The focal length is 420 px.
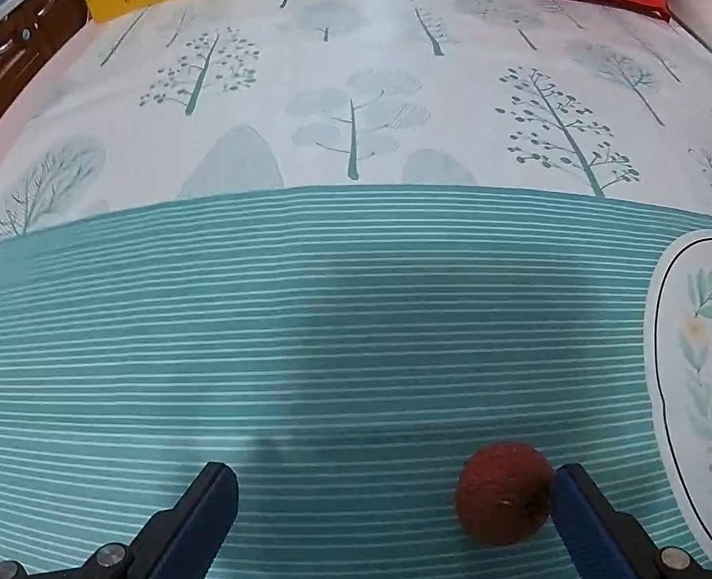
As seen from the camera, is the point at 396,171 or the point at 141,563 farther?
the point at 396,171

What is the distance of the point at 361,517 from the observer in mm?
122

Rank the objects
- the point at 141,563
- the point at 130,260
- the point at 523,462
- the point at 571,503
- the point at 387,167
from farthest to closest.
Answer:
the point at 387,167 → the point at 130,260 → the point at 523,462 → the point at 571,503 → the point at 141,563

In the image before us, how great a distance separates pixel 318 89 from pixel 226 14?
18.2cm

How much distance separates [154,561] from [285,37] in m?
0.322

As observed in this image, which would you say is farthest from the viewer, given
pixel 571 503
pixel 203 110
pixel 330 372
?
pixel 203 110

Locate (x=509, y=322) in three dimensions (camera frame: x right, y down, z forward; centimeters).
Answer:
(5.9, 1.2, 15.5)

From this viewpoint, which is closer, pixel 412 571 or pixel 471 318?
pixel 412 571

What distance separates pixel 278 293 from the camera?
0.537 ft

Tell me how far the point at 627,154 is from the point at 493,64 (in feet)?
0.356

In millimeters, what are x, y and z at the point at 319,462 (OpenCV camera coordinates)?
(-13, 57, 131)

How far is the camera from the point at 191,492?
0.292 ft

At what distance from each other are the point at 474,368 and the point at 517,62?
0.771ft

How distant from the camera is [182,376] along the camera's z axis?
0.484ft

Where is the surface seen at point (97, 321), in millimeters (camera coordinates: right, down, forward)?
(-114, 10, 161)

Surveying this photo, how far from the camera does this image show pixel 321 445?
0.439ft

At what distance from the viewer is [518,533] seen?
0.099 meters

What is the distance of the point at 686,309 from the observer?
15.8cm

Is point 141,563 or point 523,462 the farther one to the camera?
point 523,462

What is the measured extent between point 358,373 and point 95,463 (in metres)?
0.109

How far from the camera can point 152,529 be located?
74 mm

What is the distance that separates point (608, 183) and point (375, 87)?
0.143 m

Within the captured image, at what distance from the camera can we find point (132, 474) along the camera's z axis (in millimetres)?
129
